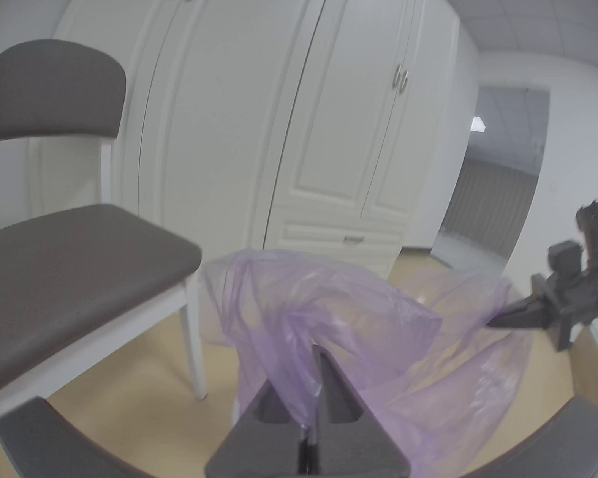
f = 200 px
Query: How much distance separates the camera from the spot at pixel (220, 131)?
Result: about 48.3 centimetres
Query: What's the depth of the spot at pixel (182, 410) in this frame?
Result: about 35.0 centimetres
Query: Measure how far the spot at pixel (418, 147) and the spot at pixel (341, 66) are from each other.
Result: about 52.8 centimetres
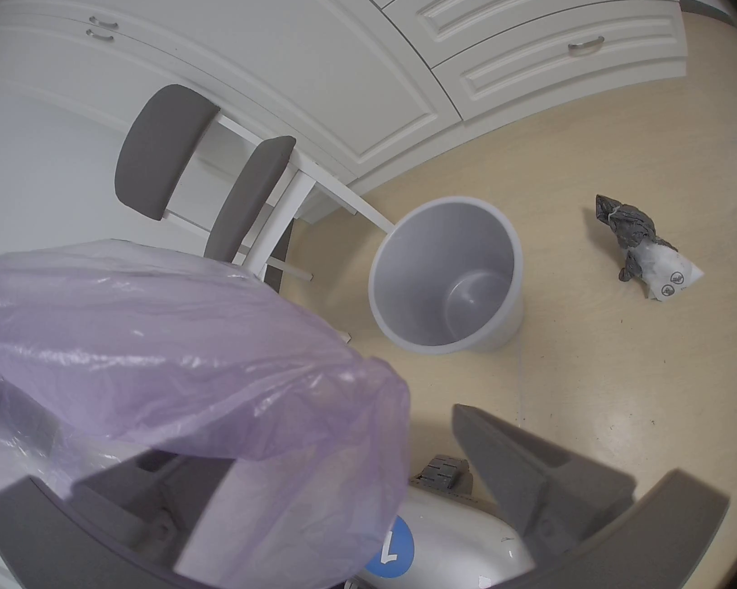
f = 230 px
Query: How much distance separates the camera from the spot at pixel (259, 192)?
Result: about 34.2 centimetres
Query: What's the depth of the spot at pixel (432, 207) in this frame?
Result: about 34.6 centimetres
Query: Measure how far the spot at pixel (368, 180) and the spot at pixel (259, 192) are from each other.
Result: about 57.0 centimetres
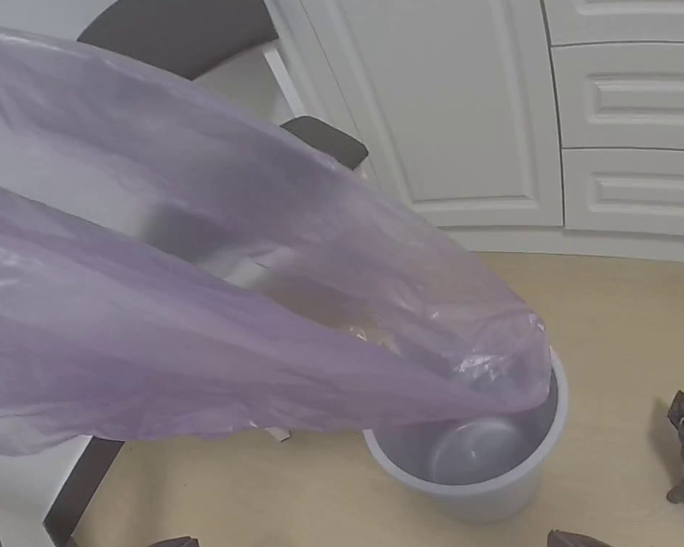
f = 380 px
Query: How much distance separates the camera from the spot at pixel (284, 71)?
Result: about 72.2 centimetres
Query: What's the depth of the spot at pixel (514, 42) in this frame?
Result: about 54.8 centimetres
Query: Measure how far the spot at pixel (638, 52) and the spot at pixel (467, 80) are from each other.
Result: about 28.6 centimetres
